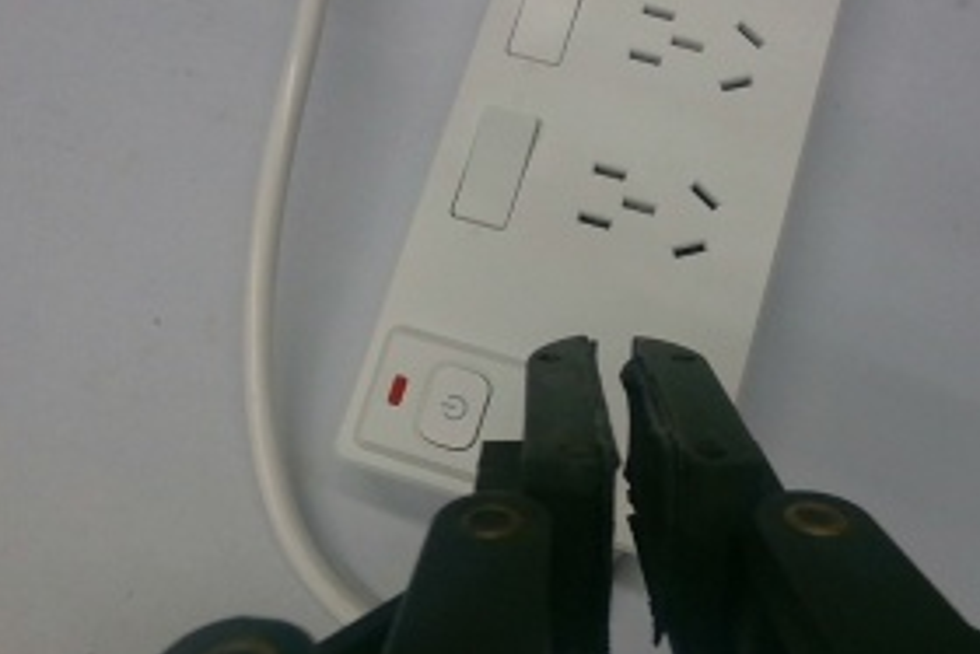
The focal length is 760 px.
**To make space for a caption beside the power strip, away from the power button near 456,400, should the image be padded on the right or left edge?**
right

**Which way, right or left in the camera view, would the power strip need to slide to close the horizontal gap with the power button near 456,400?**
left

